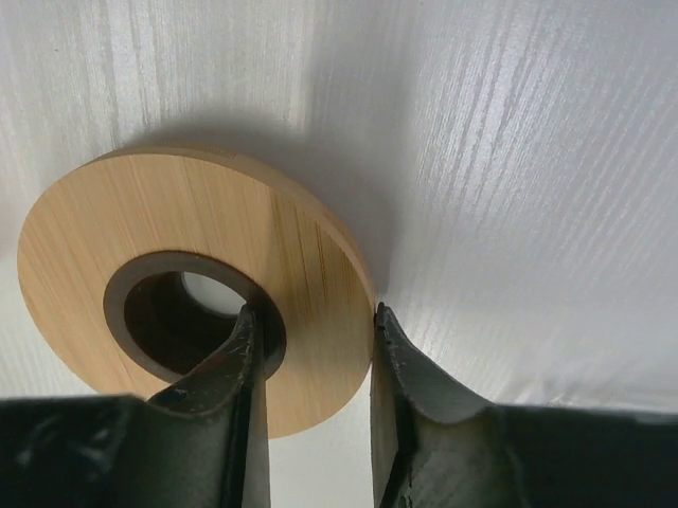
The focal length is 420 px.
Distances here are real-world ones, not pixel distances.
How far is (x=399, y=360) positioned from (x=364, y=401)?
13 mm

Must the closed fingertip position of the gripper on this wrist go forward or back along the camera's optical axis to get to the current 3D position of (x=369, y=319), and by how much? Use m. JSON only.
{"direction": "back", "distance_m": 0.021}

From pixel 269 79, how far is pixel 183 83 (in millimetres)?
26

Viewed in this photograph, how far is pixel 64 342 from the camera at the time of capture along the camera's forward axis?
0.483 ft

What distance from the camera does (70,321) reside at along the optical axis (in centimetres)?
14.1

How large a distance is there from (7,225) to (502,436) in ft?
0.615

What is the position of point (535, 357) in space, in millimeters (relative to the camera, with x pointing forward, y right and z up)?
(161, 77, -39)

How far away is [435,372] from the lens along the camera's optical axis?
0.089m

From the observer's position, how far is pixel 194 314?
163 millimetres

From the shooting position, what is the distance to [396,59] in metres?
0.110

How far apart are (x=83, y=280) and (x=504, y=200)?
0.136 meters

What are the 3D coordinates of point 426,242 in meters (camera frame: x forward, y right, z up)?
(0.139, 0.029, 0.005)

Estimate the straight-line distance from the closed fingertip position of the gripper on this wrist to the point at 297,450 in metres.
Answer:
0.103

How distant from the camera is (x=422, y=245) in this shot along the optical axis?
0.140 metres

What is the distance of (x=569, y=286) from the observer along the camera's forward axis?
0.142 meters

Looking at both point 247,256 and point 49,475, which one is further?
point 247,256

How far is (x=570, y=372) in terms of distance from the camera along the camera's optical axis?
164 millimetres

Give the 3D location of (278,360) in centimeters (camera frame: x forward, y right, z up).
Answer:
(9.2, -1.4, -2.3)

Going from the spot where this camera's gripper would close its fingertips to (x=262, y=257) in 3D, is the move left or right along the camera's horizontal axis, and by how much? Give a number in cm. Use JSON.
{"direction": "left", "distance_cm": 1.9}

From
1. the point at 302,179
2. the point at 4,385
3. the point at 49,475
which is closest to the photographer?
the point at 49,475

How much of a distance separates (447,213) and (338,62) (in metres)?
0.056

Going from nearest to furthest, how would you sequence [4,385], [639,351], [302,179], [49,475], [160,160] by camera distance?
[49,475] < [160,160] < [302,179] < [639,351] < [4,385]

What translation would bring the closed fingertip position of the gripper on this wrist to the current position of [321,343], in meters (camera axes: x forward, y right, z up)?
(-0.014, -0.002, -0.008)

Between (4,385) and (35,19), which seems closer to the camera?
(35,19)

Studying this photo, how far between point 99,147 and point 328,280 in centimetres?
8.7

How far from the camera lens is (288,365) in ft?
0.294

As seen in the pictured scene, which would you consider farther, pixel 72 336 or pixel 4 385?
pixel 4 385
